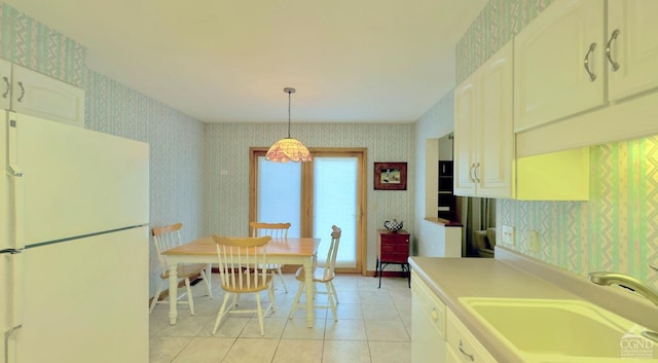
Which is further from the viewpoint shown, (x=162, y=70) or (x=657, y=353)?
(x=162, y=70)

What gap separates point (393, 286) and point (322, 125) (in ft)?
8.53

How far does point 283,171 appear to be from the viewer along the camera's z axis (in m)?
5.00

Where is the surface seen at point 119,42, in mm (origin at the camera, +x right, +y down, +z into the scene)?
(-1459, -968, 2188)

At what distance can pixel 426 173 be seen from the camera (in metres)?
4.23

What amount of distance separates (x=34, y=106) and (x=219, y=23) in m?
1.21

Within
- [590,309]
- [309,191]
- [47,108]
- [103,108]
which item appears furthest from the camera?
[309,191]

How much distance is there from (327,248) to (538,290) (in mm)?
3888

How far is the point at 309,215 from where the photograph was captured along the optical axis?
4984 mm

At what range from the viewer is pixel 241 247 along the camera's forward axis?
2.71 metres

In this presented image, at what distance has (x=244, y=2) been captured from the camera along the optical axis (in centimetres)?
169

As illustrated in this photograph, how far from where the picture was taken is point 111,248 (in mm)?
1771

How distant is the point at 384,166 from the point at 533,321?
147 inches

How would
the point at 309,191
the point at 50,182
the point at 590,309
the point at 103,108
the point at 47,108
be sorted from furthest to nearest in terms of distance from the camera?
the point at 309,191, the point at 103,108, the point at 47,108, the point at 50,182, the point at 590,309

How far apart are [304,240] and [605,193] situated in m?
2.88

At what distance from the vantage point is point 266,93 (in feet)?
10.9

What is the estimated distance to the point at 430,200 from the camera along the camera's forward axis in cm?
422

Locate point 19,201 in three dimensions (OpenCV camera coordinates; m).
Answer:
(-1.25, 0.08, 1.26)

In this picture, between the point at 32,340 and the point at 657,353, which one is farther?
the point at 32,340

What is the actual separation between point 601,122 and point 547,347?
0.87m

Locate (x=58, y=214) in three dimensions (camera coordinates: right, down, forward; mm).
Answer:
(-1251, 152, 1449)

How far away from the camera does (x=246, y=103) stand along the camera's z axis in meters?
3.75

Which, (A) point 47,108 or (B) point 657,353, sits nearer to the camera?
(B) point 657,353
